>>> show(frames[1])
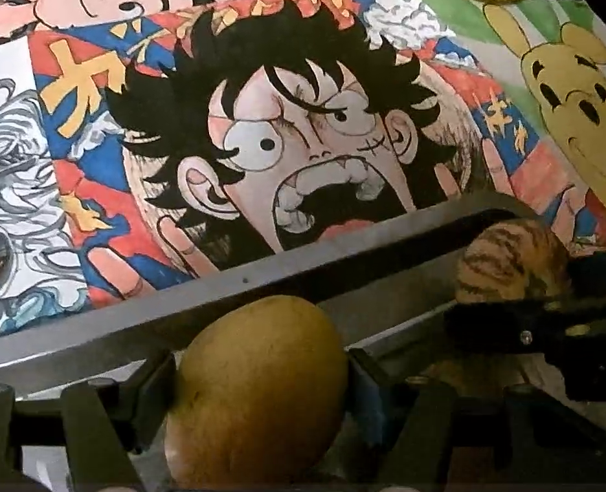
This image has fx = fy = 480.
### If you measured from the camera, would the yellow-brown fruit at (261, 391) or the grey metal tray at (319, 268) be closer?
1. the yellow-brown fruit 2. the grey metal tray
1

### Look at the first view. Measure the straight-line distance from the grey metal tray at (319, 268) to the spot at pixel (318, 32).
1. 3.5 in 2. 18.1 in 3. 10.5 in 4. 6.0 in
4

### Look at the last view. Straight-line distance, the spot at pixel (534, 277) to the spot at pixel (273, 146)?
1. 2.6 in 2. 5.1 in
2

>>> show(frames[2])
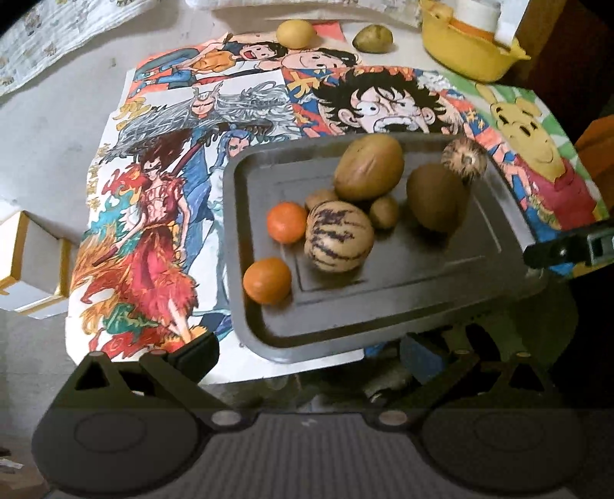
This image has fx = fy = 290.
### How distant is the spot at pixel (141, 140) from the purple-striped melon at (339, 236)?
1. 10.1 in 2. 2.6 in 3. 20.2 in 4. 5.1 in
1

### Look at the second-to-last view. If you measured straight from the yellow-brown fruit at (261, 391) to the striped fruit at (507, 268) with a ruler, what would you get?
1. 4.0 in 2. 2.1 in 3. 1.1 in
1

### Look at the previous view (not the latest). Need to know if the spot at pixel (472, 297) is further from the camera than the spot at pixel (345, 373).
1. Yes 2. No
1

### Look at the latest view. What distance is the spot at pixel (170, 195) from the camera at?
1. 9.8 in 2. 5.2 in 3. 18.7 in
1

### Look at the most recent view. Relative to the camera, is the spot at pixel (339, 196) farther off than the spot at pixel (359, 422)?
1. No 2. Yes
2

